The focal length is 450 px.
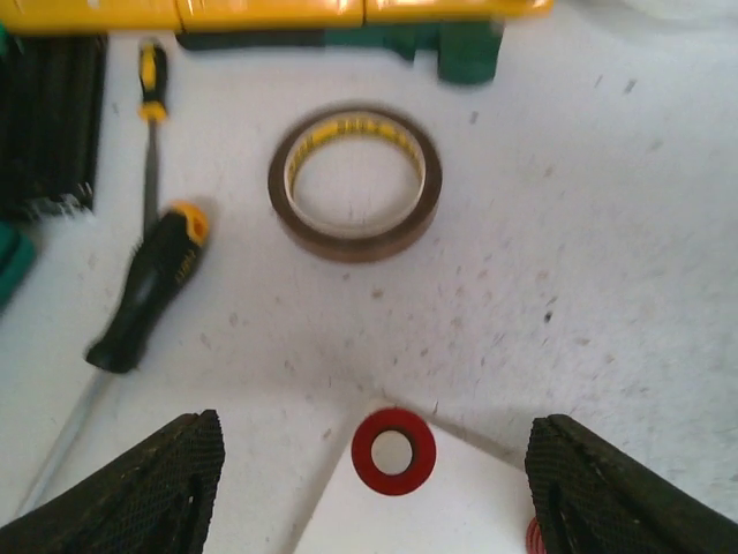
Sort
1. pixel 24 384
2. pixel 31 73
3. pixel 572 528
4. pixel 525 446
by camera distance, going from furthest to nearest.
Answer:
pixel 31 73 > pixel 24 384 > pixel 525 446 > pixel 572 528

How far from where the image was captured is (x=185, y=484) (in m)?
0.080

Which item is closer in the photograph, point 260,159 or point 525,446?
point 525,446

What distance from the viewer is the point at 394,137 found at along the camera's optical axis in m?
0.273

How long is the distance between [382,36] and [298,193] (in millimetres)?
123

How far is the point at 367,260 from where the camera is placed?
25.0 cm

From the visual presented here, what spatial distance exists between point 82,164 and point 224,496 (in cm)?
21.2

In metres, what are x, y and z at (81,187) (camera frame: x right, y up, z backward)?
(-0.176, 0.057, -0.266)

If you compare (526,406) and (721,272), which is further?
(721,272)

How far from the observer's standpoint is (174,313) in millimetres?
249

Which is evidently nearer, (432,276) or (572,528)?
(572,528)

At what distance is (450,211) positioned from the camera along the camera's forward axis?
0.265m

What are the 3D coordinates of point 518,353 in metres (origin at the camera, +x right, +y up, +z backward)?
(0.074, -0.037, -0.233)

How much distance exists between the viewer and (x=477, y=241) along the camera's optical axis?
25.7 cm

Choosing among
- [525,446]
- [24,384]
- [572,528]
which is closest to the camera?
[572,528]

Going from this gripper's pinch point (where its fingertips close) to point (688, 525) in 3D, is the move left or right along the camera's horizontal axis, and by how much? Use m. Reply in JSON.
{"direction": "right", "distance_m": 0.037}

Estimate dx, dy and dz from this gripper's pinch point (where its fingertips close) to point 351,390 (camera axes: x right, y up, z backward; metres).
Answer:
(-0.014, -0.021, -0.134)

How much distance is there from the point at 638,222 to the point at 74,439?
0.327 metres

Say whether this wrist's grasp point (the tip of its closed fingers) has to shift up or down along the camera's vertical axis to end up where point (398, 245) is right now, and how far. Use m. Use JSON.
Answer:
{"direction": "up", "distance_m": 0.054}

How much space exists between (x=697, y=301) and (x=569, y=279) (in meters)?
0.068

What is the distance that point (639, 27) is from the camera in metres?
0.312

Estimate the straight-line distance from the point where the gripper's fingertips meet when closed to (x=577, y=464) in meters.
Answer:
0.039

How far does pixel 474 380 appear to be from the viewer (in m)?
0.229

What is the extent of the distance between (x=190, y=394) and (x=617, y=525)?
0.213m

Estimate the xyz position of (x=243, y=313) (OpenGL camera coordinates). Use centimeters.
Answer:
(-7.3, -1.7, -24.7)

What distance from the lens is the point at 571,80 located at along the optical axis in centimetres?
29.7
